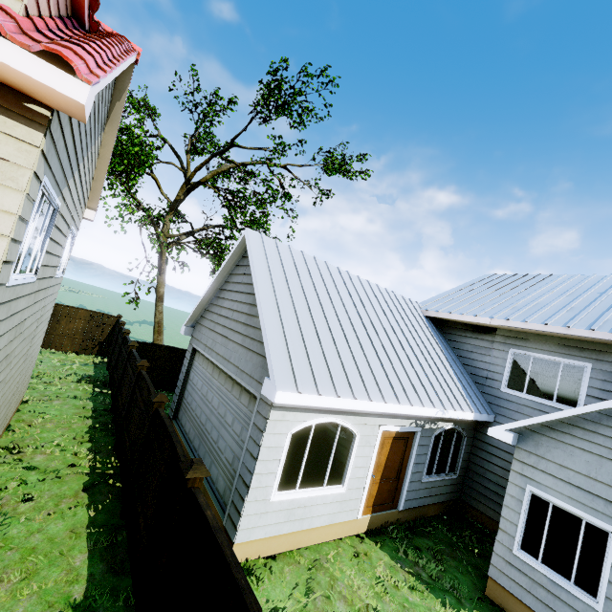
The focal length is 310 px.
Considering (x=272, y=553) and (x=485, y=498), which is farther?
(x=485, y=498)

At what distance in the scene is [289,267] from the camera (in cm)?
813

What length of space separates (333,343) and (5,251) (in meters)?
5.54

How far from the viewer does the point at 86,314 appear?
16.4 meters

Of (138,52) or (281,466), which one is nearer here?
(281,466)

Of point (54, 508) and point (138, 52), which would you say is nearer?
point (54, 508)

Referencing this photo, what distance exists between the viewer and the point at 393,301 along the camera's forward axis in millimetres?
10938

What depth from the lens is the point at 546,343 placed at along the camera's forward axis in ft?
30.1

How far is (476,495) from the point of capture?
961 centimetres

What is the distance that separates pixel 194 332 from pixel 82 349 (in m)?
10.3

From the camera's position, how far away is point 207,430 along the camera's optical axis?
7.89 metres

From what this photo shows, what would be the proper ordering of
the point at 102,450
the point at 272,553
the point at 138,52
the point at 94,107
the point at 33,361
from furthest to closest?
the point at 33,361 > the point at 102,450 > the point at 138,52 > the point at 272,553 > the point at 94,107

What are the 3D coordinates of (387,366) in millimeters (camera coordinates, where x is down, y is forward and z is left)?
(1542, 7770, -2076)

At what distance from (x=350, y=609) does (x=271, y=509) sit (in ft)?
6.92

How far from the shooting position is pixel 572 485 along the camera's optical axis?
5832mm

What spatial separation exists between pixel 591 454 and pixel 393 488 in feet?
14.2

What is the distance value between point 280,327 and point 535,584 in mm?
6976

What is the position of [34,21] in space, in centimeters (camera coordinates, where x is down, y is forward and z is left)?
(-303, 326, 289)

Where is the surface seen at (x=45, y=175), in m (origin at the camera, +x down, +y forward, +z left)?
(-1.58, 3.71, 3.16)

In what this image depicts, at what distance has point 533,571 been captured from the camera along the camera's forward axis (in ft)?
19.5

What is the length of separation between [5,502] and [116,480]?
1.87m

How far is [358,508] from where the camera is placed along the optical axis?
7219 millimetres

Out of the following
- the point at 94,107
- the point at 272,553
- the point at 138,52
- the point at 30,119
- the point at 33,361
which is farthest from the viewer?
the point at 33,361
